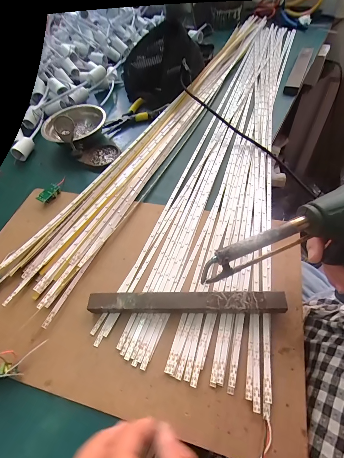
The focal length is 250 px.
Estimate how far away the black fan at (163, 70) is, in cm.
52.0
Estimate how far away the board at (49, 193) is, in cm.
41.4
